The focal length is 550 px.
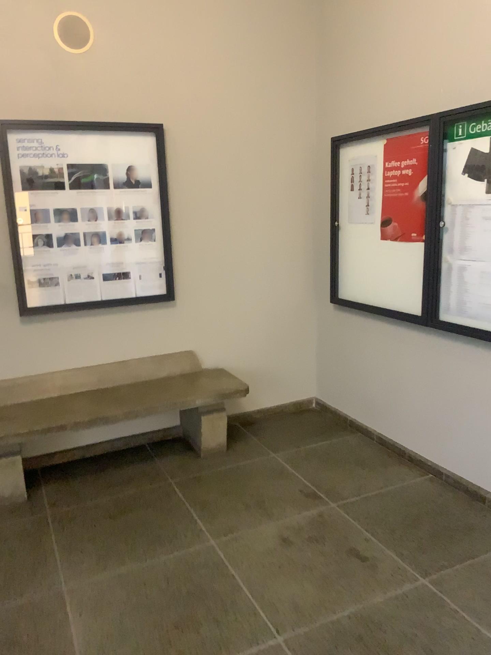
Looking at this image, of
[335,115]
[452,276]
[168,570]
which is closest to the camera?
[168,570]

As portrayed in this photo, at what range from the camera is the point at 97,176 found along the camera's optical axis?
337cm

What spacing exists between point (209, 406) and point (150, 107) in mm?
1922

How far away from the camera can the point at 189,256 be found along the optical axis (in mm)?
3729

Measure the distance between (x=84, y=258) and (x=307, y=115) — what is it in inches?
73.5

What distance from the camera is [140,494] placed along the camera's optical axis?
10.1 feet

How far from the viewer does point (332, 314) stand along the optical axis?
3.99 meters

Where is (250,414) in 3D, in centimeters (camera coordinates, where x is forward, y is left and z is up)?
(410, -5, -71)

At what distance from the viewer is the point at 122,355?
365cm

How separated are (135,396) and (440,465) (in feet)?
6.03

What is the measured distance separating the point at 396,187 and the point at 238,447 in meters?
1.93

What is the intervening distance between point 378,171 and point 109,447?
2470mm

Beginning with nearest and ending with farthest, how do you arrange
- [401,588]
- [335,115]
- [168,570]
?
[401,588] → [168,570] → [335,115]

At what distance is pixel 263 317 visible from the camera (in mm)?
4043

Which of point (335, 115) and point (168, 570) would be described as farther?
point (335, 115)

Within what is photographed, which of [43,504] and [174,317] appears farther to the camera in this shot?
[174,317]

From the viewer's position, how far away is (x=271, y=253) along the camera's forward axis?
13.0 ft

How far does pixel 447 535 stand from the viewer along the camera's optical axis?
2.58m

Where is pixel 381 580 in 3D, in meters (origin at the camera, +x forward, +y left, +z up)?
(2.29, -0.57, -1.09)

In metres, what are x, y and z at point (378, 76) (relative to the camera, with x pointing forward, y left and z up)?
(3.25, -0.80, 1.45)

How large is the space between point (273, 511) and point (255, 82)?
2747mm

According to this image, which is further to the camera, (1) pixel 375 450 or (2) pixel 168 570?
(1) pixel 375 450

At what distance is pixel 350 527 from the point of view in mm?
2670
